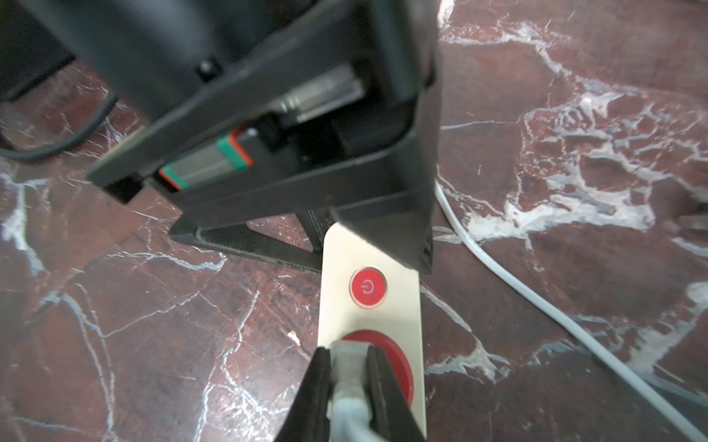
The true width of the red power button is 17 mm.
The segment joining the white plug @ (347, 363) and the red power button @ (368, 287) has a length of 37 mm.
Of the red power button and the white plug, nearest the camera position is the white plug.
